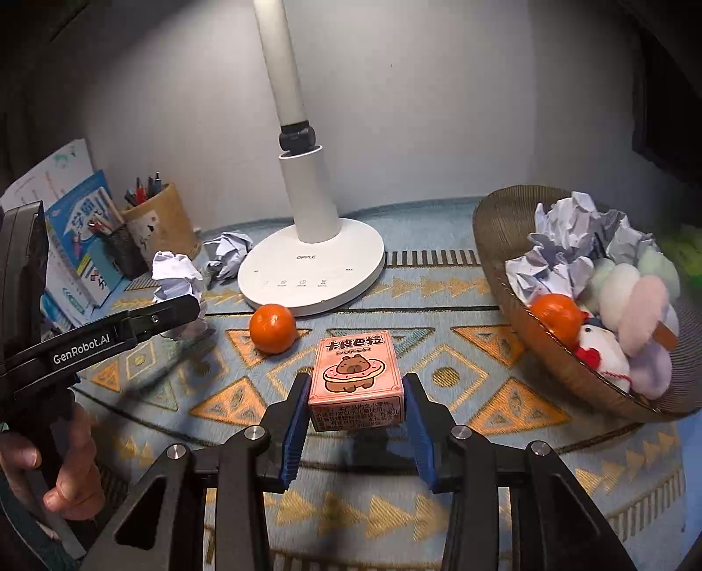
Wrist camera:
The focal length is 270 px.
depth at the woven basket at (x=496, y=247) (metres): 0.211
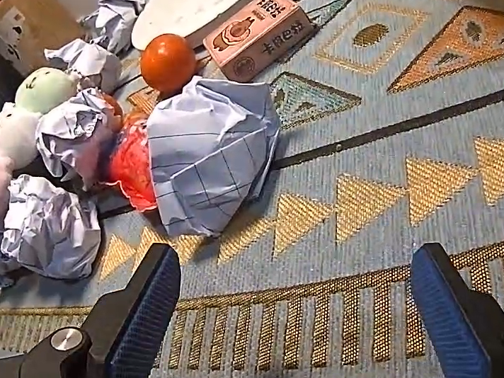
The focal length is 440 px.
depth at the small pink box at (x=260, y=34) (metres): 0.233
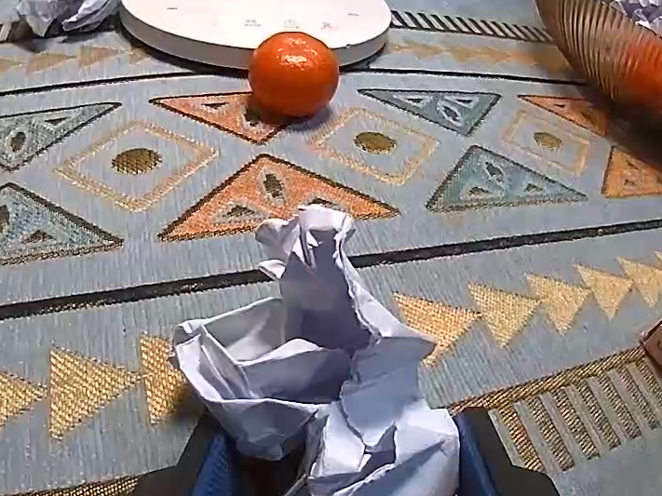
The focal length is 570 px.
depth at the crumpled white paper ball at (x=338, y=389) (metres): 0.113
